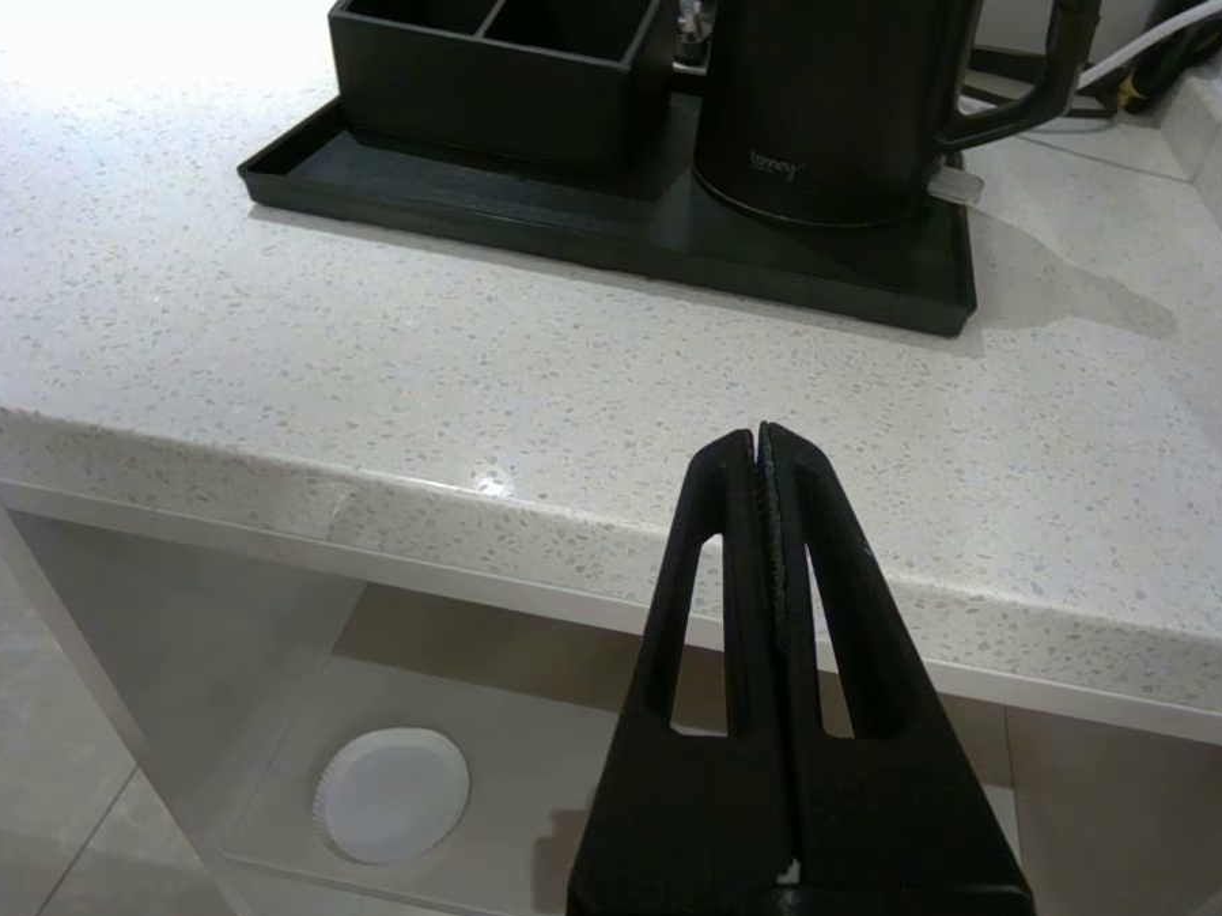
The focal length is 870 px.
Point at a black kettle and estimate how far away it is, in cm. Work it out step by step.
Pixel: (836, 120)
Opposite edges: (702, 113), (1060, 113)
Span in the image = 1060 - 702 = 358 px
Physical span ≈ 17.9 cm
Distance = focal length × physical span / span in the image = 870 × 17.9 / 358 = 43.5 cm
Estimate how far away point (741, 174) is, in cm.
44.8
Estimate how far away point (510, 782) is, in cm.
65.9
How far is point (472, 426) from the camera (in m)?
0.316
